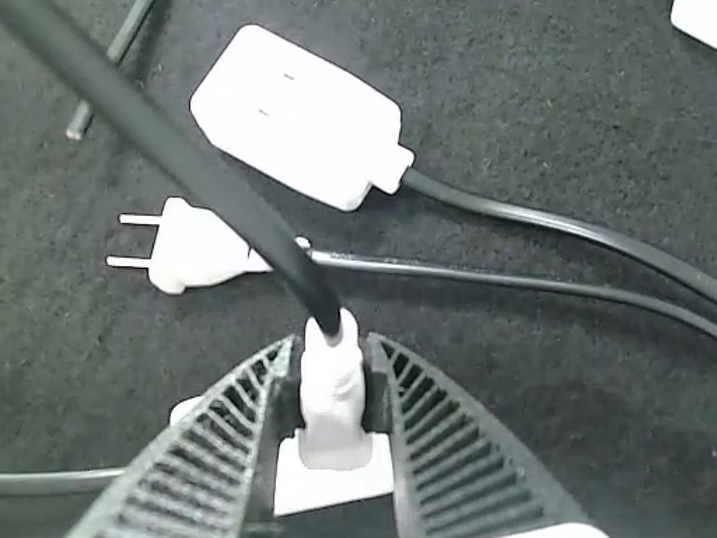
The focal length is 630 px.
[request] How far is it from the spot at pixel [552, 88] over to the held plug at [331, 388]?
[reply] Roughly 103 millimetres
[request] What's the 3D distance the spot at pixel [601, 280] to the spot at pixel [608, 118]?
[reply] Roughly 44 millimetres
[request] Say the depth of the held plug at [331, 388].
[reply] Roughly 116 millimetres
[request] Quick check: how far is the spot at pixel [495, 425] from the spot at pixel [325, 374]?
[reply] Roughly 33 millimetres
[request] What's the distance to the spot at pixel [552, 88] from the camera position?
[reply] Roughly 166 millimetres
[request] Tell me how far into the scene the spot at pixel [325, 374] sits, measured from the camera.
[reply] Roughly 117 millimetres
